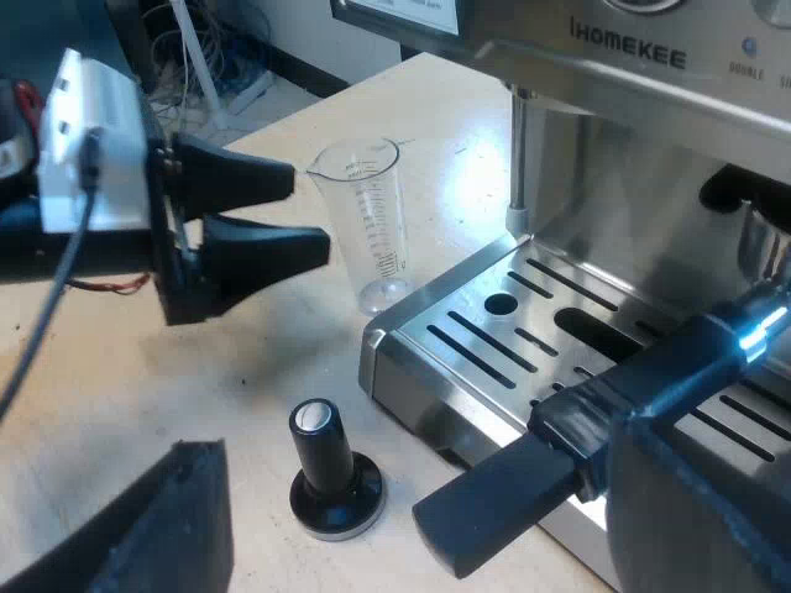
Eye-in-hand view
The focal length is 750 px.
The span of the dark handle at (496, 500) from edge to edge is 0.022 m.
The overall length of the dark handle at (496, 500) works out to 0.048 m.
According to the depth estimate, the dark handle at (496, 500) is 0.214 m from the camera.
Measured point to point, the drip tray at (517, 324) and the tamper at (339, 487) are 0.130 m apart.
